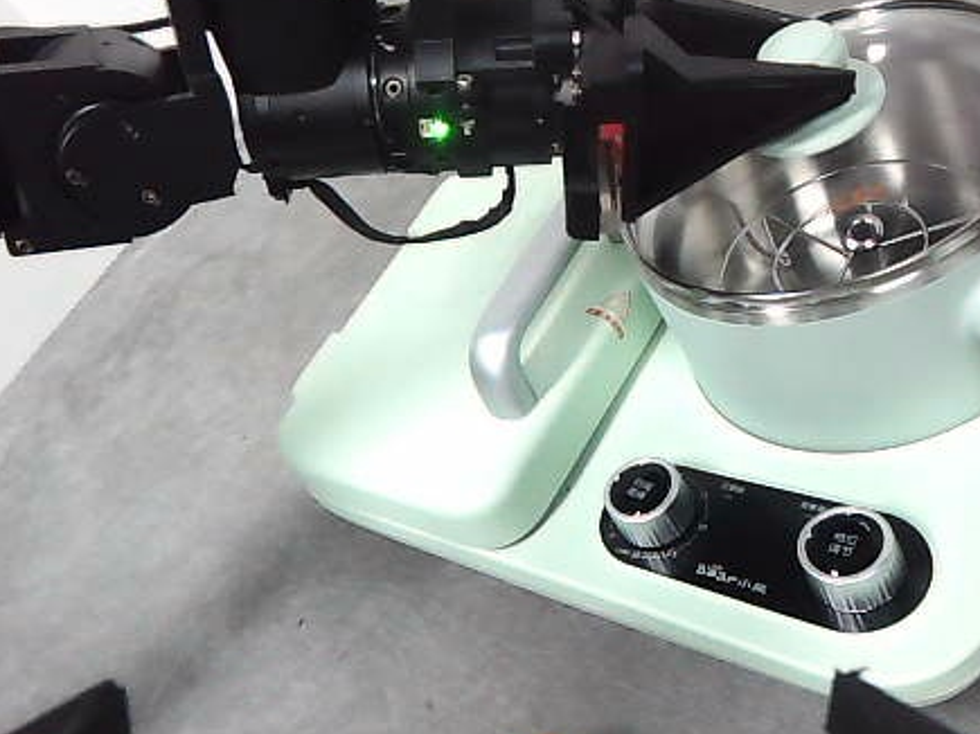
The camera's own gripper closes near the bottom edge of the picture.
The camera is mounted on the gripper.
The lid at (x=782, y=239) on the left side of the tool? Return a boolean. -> False
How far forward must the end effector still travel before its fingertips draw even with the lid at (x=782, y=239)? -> 27.9 centimetres
